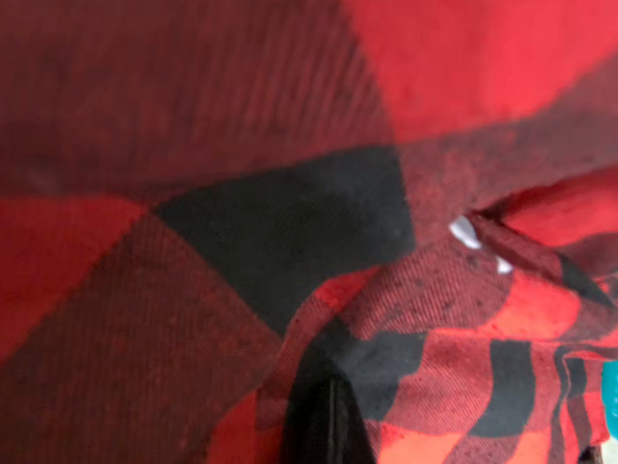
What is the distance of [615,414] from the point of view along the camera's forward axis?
0.897ft

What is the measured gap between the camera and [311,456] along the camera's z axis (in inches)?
2.65

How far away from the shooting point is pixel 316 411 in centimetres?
7.9

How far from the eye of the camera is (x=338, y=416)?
3.00 inches

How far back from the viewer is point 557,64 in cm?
4.6

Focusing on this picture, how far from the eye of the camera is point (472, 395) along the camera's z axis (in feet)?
0.348

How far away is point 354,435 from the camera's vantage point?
71 mm

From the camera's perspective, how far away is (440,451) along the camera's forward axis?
111 millimetres
